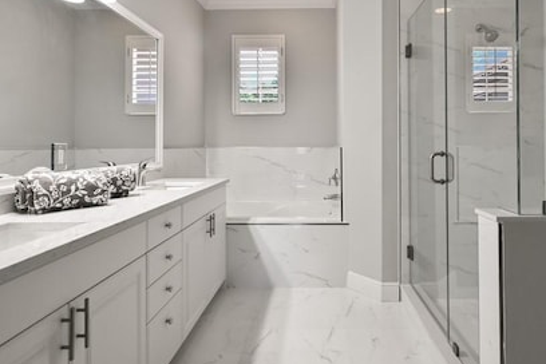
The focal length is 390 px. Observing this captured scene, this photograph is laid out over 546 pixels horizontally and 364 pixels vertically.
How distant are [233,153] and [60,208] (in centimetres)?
260

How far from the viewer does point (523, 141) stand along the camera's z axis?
1.31 m

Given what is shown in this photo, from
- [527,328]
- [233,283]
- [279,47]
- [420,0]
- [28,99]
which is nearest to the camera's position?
[527,328]

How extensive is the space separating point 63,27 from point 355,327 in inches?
89.0

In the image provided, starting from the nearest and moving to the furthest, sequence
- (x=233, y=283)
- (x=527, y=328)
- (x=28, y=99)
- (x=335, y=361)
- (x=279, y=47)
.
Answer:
(x=527, y=328)
(x=28, y=99)
(x=335, y=361)
(x=233, y=283)
(x=279, y=47)

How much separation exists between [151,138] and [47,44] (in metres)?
1.19

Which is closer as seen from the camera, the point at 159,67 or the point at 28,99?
the point at 28,99

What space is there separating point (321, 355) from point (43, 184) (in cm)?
155

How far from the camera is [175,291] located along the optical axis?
201cm

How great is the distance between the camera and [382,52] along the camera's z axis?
8.82ft

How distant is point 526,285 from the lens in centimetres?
123

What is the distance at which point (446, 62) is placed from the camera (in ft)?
6.95

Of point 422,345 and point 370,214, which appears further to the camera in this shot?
point 370,214

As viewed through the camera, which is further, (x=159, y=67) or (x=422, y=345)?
(x=159, y=67)

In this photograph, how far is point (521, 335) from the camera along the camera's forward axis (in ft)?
4.09

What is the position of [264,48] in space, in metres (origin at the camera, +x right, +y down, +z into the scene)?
(-0.08, -1.43, 4.08)

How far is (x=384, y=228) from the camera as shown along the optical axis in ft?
9.17

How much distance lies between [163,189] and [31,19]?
122 centimetres

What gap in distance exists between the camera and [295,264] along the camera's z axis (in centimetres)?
314

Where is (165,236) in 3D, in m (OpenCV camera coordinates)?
(-0.48, 0.24, 1.87)

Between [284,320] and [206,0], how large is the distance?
10.6ft

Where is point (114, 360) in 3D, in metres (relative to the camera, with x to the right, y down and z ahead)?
(-0.51, 0.58, 1.40)

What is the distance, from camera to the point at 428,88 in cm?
236
